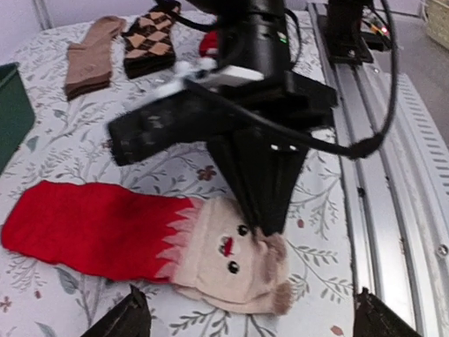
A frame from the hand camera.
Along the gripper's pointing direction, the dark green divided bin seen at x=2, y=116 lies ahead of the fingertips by 19.5 cm.
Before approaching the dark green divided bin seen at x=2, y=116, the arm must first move 28.6 cm to the left and 1.8 cm up.
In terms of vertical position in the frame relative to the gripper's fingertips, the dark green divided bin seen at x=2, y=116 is further up.
